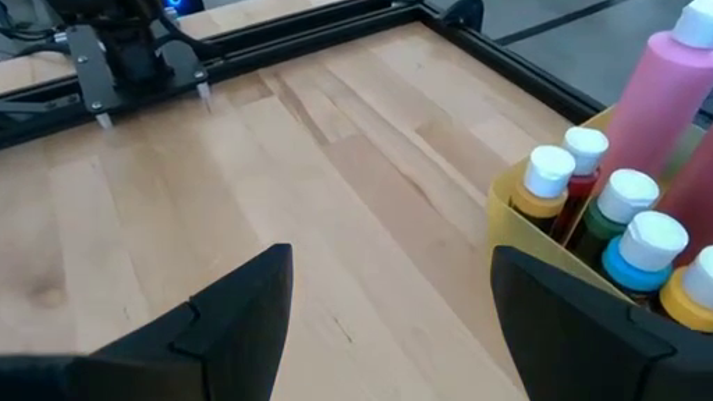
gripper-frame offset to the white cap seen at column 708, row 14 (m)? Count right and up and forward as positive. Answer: 0.209, 0.058, 0.204
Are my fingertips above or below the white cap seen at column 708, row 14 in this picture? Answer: below
